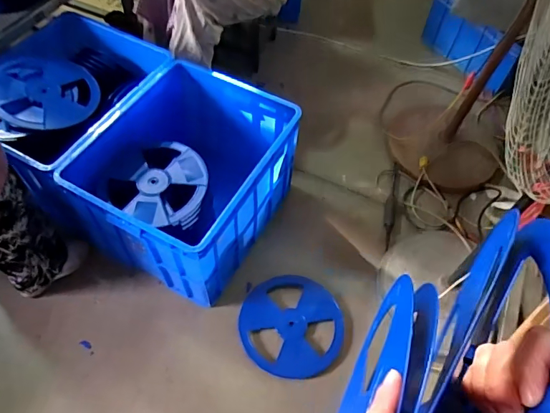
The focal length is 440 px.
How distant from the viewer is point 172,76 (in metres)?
1.425

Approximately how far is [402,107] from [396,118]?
1.81 inches

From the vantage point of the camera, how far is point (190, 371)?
1.262 meters

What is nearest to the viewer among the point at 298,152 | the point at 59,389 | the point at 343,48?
the point at 59,389

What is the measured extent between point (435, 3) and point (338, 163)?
35.39 inches

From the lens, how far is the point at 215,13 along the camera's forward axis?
1.515 meters

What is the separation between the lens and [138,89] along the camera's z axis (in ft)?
4.431

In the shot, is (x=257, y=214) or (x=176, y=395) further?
(x=257, y=214)

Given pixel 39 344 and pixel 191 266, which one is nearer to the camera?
pixel 191 266

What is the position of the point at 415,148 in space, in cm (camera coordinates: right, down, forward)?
(51.3, -21.4, 162.0)

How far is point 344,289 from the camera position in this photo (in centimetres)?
139.2

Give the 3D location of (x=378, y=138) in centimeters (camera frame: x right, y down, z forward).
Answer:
(41.0, -27.1, 175.4)

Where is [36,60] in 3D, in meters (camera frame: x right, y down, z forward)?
(-0.767, -0.468, 1.421)

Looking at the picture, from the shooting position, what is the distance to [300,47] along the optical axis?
200.3 cm

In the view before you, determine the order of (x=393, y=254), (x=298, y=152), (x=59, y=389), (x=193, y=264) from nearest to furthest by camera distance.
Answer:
1. (x=193, y=264)
2. (x=59, y=389)
3. (x=393, y=254)
4. (x=298, y=152)

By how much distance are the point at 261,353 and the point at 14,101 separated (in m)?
0.998

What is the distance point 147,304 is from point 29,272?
0.342m

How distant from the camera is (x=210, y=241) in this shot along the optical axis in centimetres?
112.0

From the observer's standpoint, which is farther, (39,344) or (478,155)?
(478,155)

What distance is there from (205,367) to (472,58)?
1.598m

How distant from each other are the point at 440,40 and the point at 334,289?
125.3 cm

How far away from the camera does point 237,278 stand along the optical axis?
139.0 cm

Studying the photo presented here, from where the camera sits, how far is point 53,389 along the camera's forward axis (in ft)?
4.076
